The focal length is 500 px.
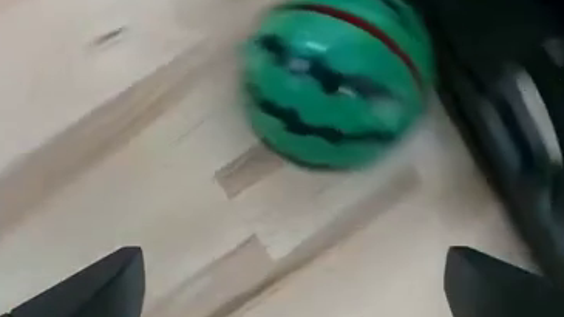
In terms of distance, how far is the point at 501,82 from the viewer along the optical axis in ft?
0.646

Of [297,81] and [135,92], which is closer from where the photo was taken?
[297,81]

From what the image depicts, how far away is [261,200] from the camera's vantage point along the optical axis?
0.199 meters

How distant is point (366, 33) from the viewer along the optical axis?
143 millimetres

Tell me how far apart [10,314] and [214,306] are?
132 mm

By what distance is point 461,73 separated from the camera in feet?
0.616

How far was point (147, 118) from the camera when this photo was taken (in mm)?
185

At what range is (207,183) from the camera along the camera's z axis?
19.3 cm

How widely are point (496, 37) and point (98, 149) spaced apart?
138 millimetres

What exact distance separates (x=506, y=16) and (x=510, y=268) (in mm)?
84

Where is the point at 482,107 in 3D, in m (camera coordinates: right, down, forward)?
(0.077, -0.019, 0.197)

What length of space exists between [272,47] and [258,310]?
108 mm

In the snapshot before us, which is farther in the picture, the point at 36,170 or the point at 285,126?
the point at 36,170

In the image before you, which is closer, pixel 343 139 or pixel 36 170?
pixel 343 139

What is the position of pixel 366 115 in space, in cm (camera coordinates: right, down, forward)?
(2.4, -1.2, 14.5)

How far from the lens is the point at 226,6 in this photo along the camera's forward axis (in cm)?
19.0

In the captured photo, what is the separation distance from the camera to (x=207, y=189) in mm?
193

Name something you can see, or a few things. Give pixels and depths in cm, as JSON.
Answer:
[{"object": "small watermelon", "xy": [334, 73], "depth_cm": 14.2}]
